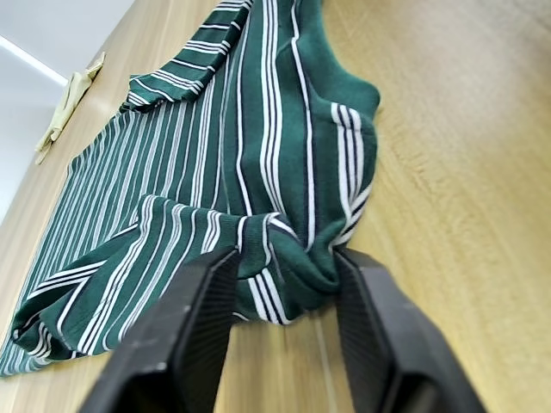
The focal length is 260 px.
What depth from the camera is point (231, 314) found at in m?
0.089

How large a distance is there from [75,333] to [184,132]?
166 millimetres

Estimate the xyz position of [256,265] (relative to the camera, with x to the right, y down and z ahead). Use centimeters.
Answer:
(-0.8, 1.7, 10.5)

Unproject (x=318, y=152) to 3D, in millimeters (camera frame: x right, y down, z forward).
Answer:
(18, -30, 109)

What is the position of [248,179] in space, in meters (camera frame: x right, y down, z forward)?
(-0.014, -0.021, 0.123)

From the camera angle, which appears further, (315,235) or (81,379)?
(81,379)

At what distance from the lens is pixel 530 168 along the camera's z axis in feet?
0.251

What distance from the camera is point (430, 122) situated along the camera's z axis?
0.325 feet

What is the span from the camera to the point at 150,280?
153 millimetres

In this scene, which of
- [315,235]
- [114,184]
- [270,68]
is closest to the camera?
[315,235]

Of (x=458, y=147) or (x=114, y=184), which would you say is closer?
(x=458, y=147)

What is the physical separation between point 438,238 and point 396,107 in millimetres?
60

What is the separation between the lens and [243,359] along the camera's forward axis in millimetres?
115

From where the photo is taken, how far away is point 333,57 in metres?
0.130

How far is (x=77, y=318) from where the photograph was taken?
171 mm

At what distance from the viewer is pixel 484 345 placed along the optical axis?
0.230ft

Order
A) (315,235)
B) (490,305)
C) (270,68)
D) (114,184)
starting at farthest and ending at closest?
(114,184) > (270,68) > (315,235) > (490,305)

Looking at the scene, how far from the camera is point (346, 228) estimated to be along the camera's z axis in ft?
0.326

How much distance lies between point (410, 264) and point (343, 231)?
0.025 meters

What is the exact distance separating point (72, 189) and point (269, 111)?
0.358m

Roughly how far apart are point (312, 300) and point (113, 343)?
0.130 m

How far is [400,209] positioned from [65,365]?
261 millimetres

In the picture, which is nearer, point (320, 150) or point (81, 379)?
point (320, 150)
